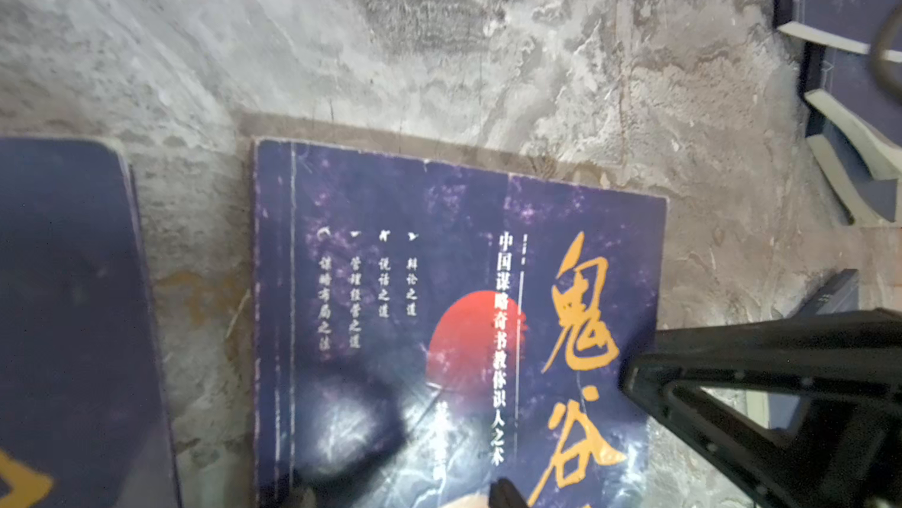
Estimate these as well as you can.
### Would the navy book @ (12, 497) survive a crop that discards everything to the left of the gripper?
no

### Should an alarm that triggers when the navy book is left of the gripper in the camera view stay silent?
no

